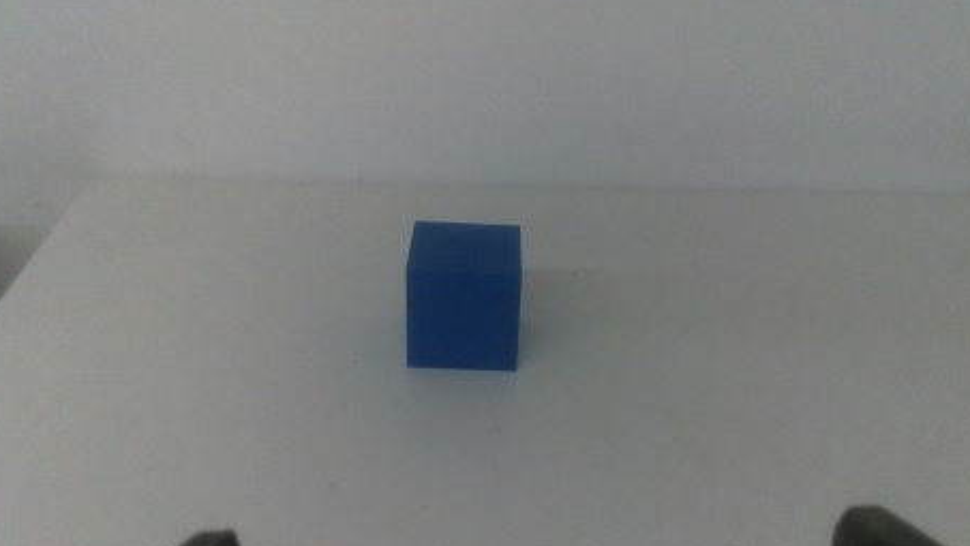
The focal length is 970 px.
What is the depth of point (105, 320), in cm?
46.5
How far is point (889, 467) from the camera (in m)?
0.395
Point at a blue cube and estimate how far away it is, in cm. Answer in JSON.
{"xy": [463, 270], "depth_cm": 40.9}
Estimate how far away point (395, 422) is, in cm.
40.5
